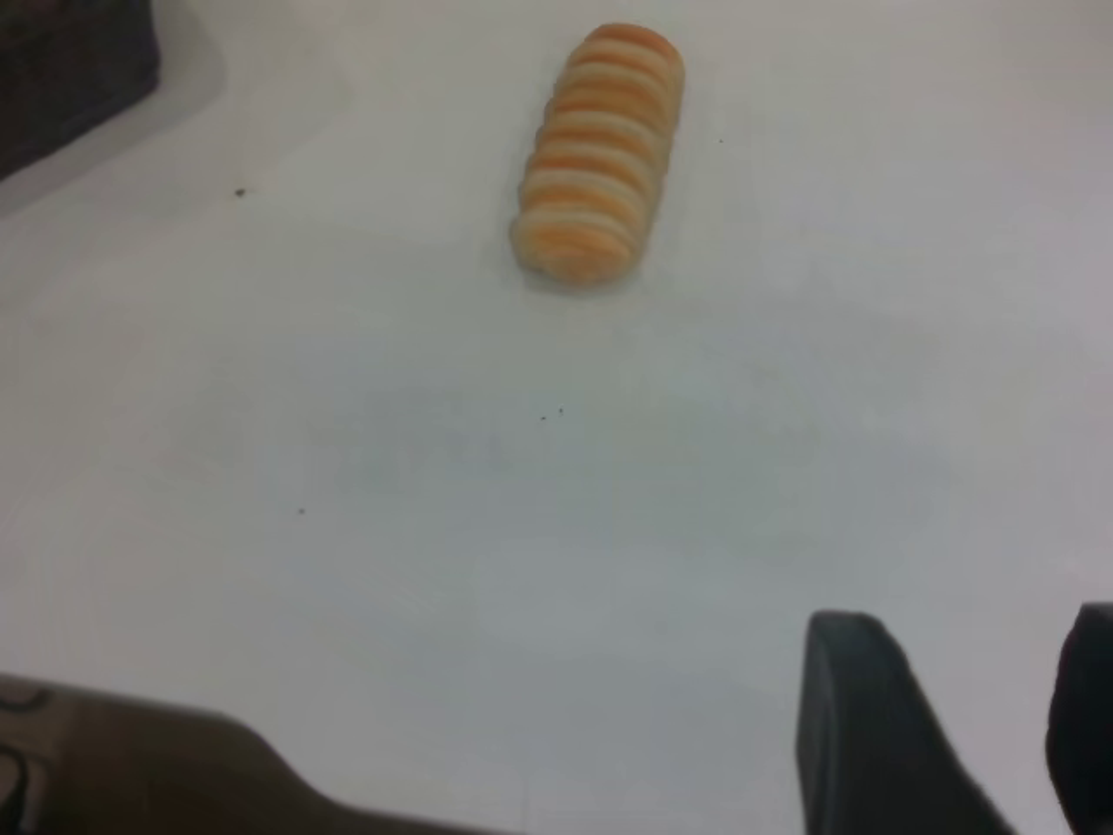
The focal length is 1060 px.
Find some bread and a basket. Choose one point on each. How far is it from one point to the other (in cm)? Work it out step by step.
Bread: at (595, 155), depth ≈ 48.4 cm
Basket: at (61, 72), depth ≈ 49.2 cm
Gap in the image plane ≈ 24.9 cm
Depth gap = 49.2 - 48.4 = 0.8 cm
Distance = √(gap in the image plane² + depth gap²) = √(24.9² + 0.8²) = 24.9 cm
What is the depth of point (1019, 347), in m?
0.49
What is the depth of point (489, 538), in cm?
44.5
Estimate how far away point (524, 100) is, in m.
0.55
